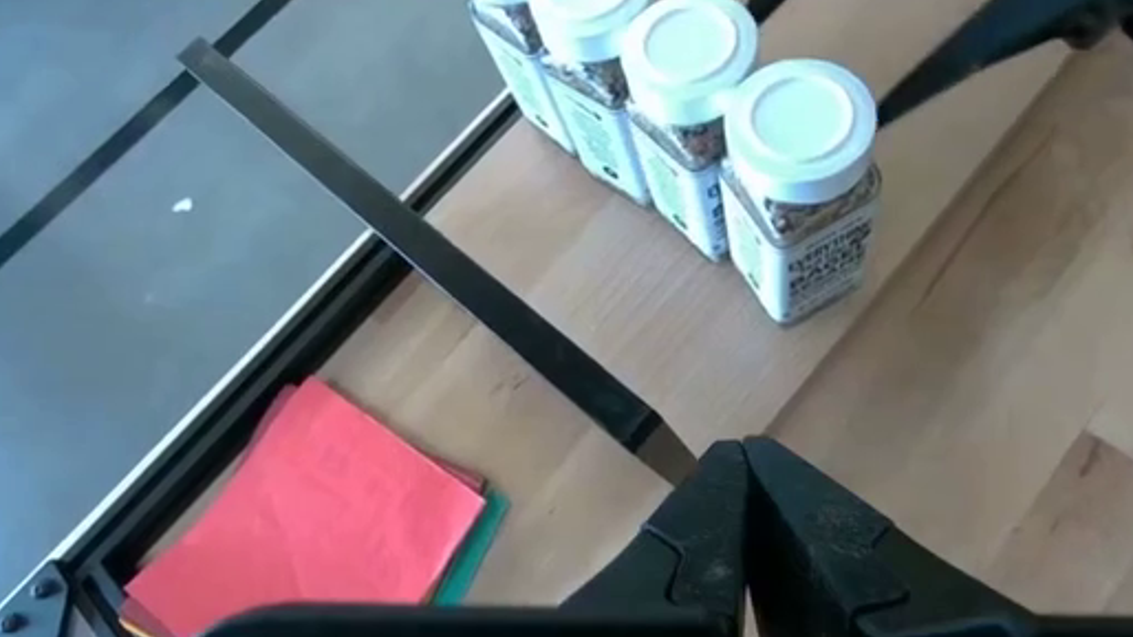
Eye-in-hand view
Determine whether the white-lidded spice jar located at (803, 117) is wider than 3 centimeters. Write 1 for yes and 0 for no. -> 1
